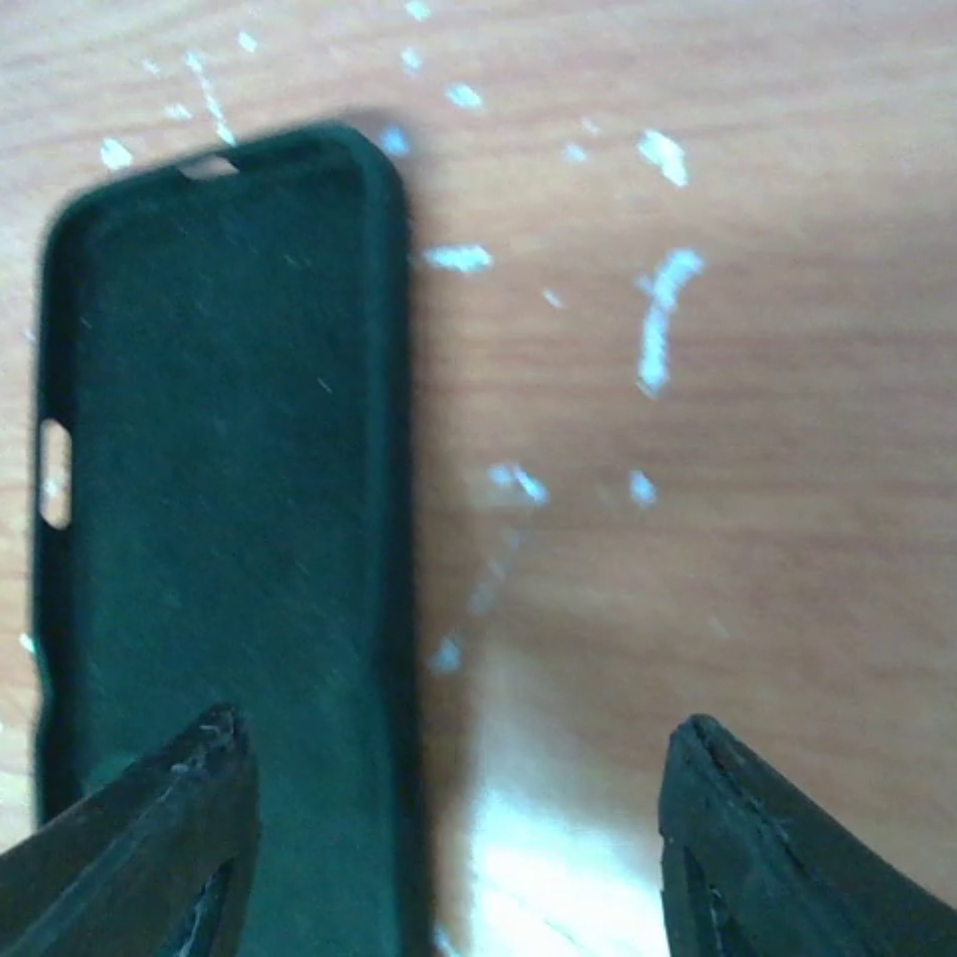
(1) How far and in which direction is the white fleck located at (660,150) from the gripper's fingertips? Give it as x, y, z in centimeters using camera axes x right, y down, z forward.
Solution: (2.9, -8.0, 1.7)
